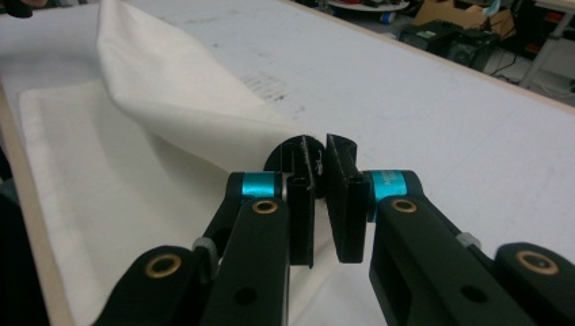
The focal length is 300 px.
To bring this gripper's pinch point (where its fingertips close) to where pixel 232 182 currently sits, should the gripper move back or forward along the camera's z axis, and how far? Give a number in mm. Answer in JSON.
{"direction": "back", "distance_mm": 21}

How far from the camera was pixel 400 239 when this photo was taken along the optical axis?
6.2cm

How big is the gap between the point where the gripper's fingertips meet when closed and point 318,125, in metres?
0.20

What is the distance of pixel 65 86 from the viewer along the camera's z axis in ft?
1.14

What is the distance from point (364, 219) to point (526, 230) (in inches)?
8.16

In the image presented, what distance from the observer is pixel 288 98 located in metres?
0.34

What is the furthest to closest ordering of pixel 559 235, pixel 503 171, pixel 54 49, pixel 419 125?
pixel 54 49
pixel 419 125
pixel 503 171
pixel 559 235

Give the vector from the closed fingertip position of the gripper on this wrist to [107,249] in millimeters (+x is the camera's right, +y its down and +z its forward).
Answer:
(-126, 50, 79)

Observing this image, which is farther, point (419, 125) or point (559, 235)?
point (419, 125)

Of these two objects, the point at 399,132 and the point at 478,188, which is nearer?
the point at 478,188

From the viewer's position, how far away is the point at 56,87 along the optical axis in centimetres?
34.4

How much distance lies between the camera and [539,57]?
4.620ft

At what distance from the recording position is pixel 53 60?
1.297 ft

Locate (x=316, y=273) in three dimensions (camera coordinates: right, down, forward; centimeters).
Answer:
(1.9, 6.9, 18.4)

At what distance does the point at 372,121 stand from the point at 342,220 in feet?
0.81

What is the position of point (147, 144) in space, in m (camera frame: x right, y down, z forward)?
(-0.130, -0.017, 0.272)

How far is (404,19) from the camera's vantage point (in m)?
2.06

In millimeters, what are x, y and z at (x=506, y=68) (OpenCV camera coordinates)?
(1330, -569, 1773)

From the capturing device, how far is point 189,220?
0.21 meters

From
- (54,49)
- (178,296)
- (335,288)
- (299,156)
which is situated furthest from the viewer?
(54,49)

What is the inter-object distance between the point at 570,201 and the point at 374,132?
168mm

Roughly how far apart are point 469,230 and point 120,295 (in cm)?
23.5

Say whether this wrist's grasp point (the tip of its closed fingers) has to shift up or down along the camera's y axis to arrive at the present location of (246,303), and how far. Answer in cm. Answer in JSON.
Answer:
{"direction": "down", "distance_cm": 1.8}

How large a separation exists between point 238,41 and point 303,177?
441 millimetres

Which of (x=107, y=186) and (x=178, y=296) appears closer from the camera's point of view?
(x=178, y=296)

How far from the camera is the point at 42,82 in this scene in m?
0.35

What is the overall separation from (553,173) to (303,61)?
1.022 feet
